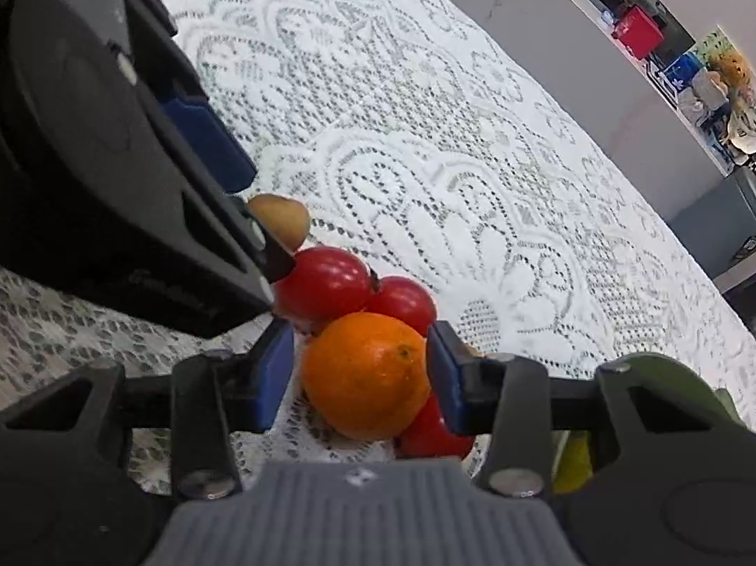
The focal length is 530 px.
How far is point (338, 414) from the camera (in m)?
0.166
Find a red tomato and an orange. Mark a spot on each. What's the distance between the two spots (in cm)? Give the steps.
Red tomato: at (399, 297), depth ≈ 20.2 cm
Orange: at (364, 379), depth ≈ 16.3 cm
Gap across the image ≈ 2.5 cm
Depth gap = 20.2 - 16.3 = 3.9 cm
Straight-line distance = √(gap across the image² + depth gap²) = √(2.5² + 3.9²) = 4.6 cm
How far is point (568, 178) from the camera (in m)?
0.411
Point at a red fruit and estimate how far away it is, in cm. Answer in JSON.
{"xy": [329, 284], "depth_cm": 18.8}
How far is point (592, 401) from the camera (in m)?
0.084
